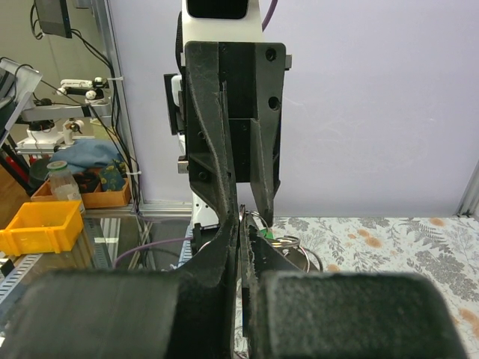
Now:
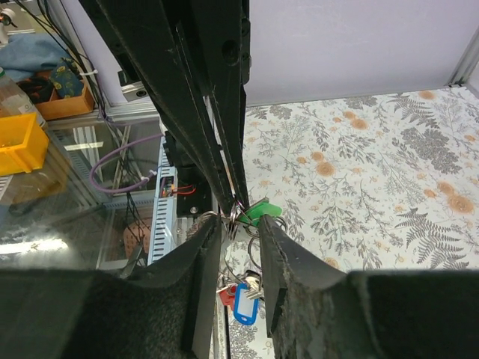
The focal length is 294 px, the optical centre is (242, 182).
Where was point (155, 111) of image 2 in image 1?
[181, 211]
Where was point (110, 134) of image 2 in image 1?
[137, 227]
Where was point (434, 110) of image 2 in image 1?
[445, 236]
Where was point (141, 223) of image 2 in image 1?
hidden
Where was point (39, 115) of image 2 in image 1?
[81, 203]
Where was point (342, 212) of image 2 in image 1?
hidden
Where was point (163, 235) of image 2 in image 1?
hidden
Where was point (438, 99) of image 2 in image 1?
[448, 227]
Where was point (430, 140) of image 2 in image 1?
[445, 264]
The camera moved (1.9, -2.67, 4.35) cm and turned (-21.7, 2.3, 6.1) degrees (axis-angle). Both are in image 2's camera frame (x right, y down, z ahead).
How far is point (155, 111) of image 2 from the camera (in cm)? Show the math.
In image 1: (181, 211)
Lens distortion: small
With the camera's turn undone = (181, 211) rotated by (21.7, -2.3, -6.1) degrees = (164, 105)
Shift in x = 164 - 155 = 9 px, too small to triangulate
Estimated depth ~ 78.6 cm
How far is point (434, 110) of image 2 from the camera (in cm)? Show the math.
In image 1: (445, 236)
Lens distortion: small
With the camera's turn undone = (445, 236) rotated by (21.7, -2.3, -6.1) degrees = (430, 102)
Shift in y = 102 - 110 = -8 px, too small to triangulate
Estimated depth ~ 74.3 cm
